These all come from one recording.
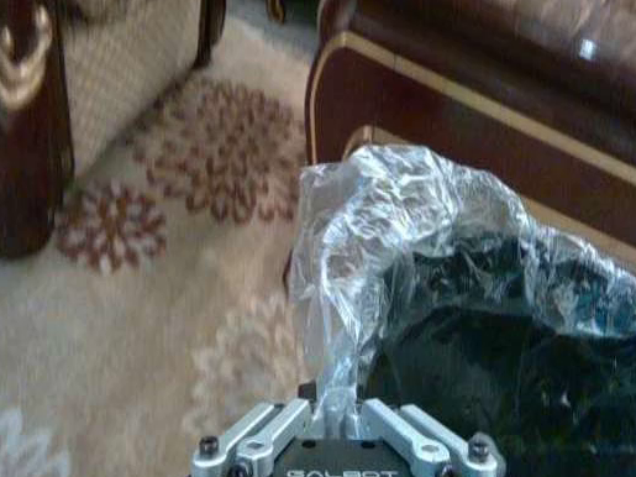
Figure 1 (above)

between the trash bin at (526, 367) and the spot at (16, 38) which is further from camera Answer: spot at (16, 38)
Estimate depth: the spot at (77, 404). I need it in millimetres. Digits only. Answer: 575
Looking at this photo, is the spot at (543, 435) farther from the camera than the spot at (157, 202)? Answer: No.
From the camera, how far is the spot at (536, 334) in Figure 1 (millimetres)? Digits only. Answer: 217
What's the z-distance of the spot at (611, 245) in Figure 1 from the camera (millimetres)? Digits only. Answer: 671
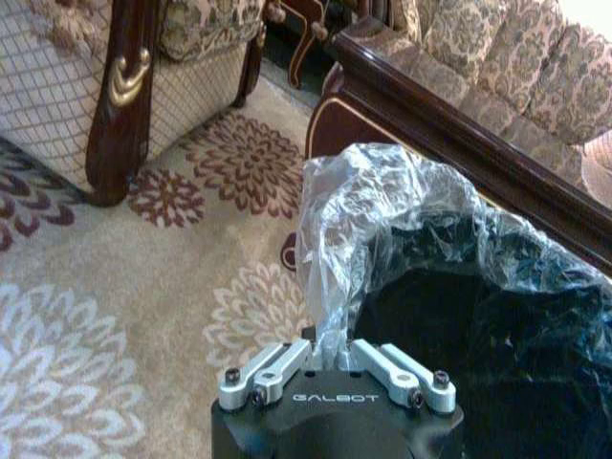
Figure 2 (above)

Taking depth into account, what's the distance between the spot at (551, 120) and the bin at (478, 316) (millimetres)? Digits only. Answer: 2485
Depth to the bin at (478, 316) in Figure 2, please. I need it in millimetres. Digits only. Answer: 221
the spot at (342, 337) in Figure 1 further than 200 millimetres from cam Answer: No.
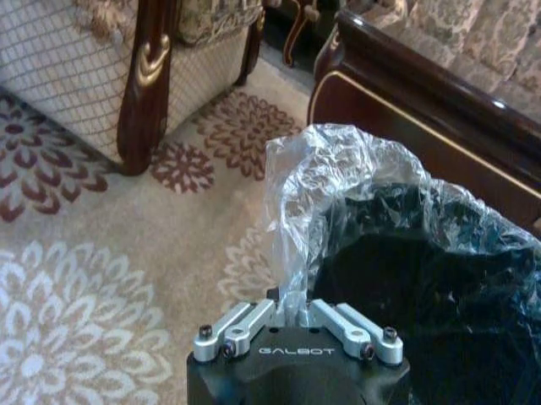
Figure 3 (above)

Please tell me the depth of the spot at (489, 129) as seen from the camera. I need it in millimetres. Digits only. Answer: 628
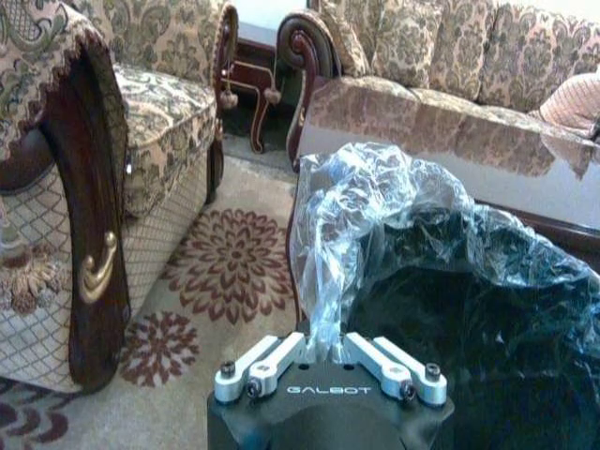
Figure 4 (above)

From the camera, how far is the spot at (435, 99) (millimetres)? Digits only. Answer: 1774
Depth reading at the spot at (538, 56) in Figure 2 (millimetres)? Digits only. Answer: 2045
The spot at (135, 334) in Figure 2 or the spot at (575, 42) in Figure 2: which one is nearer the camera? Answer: spot at (135, 334) in Figure 2
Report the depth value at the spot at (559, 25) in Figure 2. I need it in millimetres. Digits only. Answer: 2008
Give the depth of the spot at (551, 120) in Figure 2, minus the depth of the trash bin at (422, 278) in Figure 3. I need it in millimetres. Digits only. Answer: 1872
